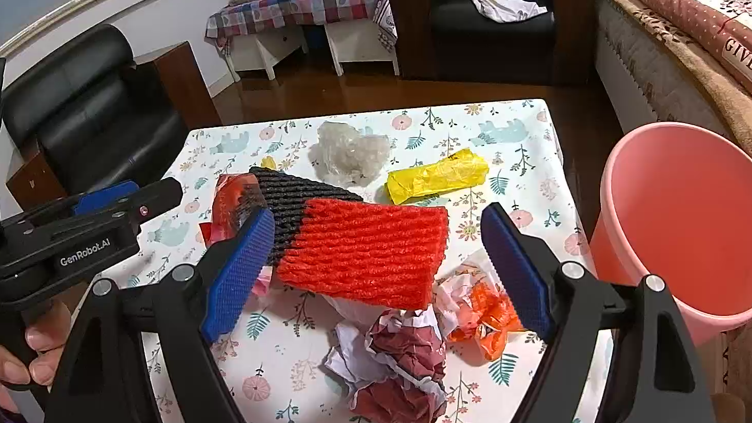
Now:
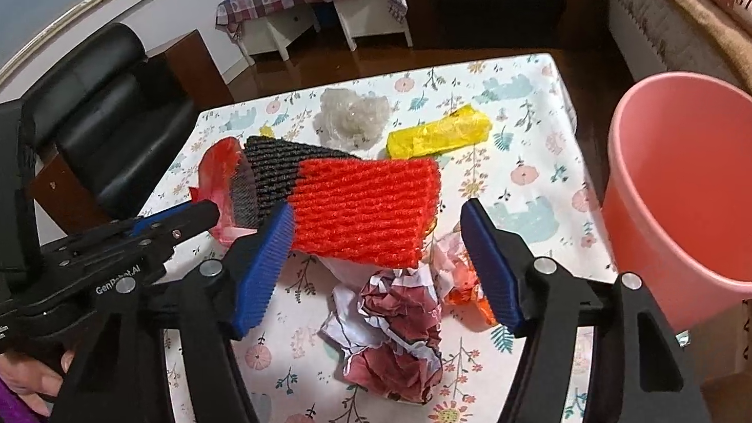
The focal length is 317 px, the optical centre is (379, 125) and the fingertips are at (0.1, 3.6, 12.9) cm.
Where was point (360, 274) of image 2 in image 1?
[368, 313]
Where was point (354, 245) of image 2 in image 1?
[367, 287]
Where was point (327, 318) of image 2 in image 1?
[329, 353]
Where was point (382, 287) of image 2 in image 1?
[391, 327]
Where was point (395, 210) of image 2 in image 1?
[407, 256]
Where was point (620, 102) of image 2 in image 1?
[614, 149]
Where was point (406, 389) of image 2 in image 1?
[414, 421]
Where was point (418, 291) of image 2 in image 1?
[426, 331]
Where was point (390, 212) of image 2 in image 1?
[402, 257]
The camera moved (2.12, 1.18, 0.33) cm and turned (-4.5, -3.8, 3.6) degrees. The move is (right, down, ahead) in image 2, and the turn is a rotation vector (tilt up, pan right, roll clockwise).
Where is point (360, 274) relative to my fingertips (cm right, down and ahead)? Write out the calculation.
Match in image 1: (368, 313)
Lens distortion: noticeable, but triangulation still works here
Corrected for the turn = (368, 313) rotated by (4.5, 3.8, -3.6) degrees = (400, 281)
Parallax in x = 400 - 360 = 40 px
Pixels from centre = 400 - 379 = 21 px
Depth = (focal length * move right - pixels from centre * move ahead) / parallax = (317 * 2.12 - 21 * 0.33) / 40 = (672.04 - 6.93) / 40 = 665.11 / 40 = 16.6 cm
Right of the camera ~ -1.1 cm
Down from the camera ~ 8.5 cm
From the fingertips = (right, down, depth) - fingertips = (-1.1, 8.5, 16.6) - (0.1, 3.6, 12.9) = (-1.2, 4.9, 3.7) cm
Is that point where the fingertips would close? no
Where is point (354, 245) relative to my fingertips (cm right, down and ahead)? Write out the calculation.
Match in image 1: (367, 287)
Lens distortion: noticeable, but triangulation still works here
Corrected for the turn = (367, 287) rotated by (4.5, 3.8, -3.6) degrees = (397, 257)
Parallax in x = 397 - 354 = 43 px
Pixels from centre = 397 - 379 = 18 px
Depth = (focal length * move right - pixels from centre * move ahead) / parallax = (317 * 2.12 - 18 * 0.33) / 43 = (672.04 - 5.94) / 43 = 666.1 / 43 = 15.5 cm
Right of the camera ~ -1.3 cm
Down from the camera ~ 6.2 cm
From the fingertips = (right, down, depth) - fingertips = (-1.3, 6.2, 15.5) - (0.1, 3.6, 12.9) = (-1.4, 2.6, 2.6) cm
Is that point where the fingertips would close? no
